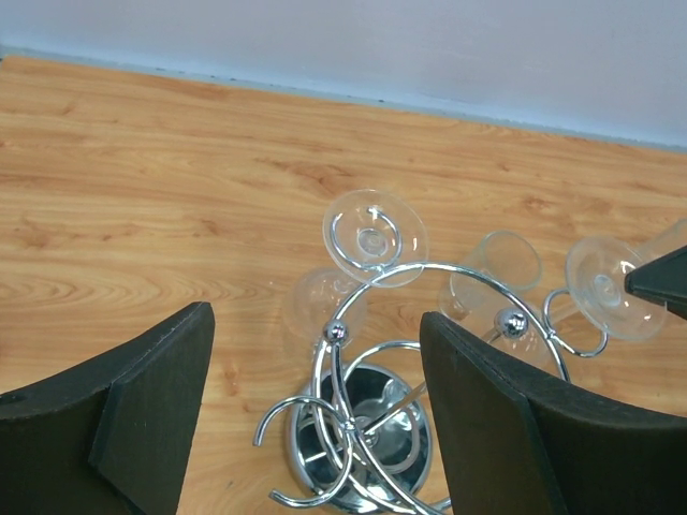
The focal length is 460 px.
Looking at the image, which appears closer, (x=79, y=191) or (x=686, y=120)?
(x=79, y=191)

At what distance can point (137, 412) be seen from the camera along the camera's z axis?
3.44 inches

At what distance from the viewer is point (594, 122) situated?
31.43 inches

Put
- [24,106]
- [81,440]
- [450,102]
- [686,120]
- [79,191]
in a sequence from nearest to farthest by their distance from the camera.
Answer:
[81,440] → [79,191] → [24,106] → [450,102] → [686,120]

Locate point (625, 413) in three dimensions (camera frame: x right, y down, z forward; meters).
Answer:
(0.043, 0.024, 0.073)

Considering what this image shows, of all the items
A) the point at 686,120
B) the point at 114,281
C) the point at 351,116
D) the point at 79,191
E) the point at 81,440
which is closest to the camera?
the point at 81,440

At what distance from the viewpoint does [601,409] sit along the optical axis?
75 mm

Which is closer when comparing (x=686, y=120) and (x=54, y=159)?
(x=54, y=159)

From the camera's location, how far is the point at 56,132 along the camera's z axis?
21.40 inches

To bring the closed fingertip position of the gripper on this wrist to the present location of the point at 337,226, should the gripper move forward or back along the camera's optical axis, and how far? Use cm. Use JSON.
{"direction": "forward", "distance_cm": 13.8}

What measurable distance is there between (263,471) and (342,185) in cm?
35.8

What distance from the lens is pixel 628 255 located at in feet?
1.038

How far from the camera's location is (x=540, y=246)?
0.647m

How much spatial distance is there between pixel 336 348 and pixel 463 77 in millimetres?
597

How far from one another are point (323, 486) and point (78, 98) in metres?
0.548

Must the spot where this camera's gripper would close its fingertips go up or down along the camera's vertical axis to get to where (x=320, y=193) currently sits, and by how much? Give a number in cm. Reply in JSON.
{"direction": "up", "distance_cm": 10.2}

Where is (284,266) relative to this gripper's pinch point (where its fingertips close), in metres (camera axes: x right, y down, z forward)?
(-0.059, -0.009, 0.384)

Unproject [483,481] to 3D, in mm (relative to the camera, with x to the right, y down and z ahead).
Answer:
(28, 45, 93)

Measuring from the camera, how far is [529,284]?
1.568 feet

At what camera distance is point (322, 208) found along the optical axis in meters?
0.586

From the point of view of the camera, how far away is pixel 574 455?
0.201ft

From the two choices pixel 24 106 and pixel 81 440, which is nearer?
pixel 81 440

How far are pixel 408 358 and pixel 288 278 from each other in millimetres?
161

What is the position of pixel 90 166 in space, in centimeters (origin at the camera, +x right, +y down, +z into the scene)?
(-30.0, -10.8, 53.2)

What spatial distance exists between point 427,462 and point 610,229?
1.526 ft

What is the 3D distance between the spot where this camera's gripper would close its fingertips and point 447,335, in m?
0.045

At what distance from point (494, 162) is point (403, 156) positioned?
0.146 m
